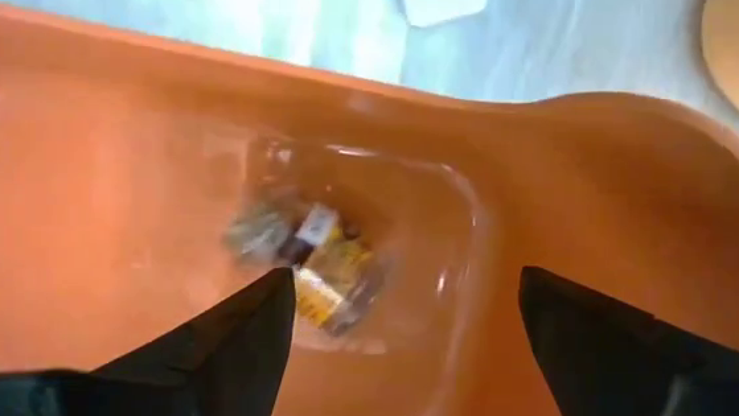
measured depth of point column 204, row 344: 7cm
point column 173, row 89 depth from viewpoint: 17cm
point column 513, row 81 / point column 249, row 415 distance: 17cm
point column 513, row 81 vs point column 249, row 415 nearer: Point column 249, row 415
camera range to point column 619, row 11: 18cm
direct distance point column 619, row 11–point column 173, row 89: 19cm
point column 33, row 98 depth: 17cm
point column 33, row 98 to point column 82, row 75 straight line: 3cm
